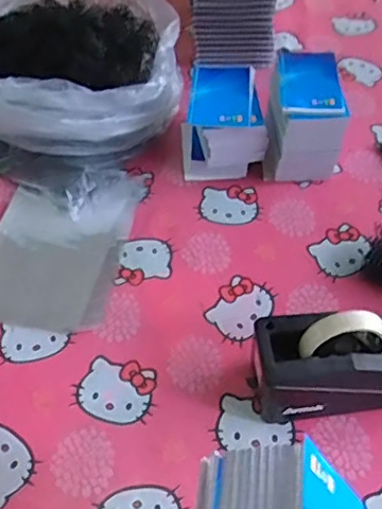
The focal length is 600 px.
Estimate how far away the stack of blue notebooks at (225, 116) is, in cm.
83.6
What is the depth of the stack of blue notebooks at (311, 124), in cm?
83.2
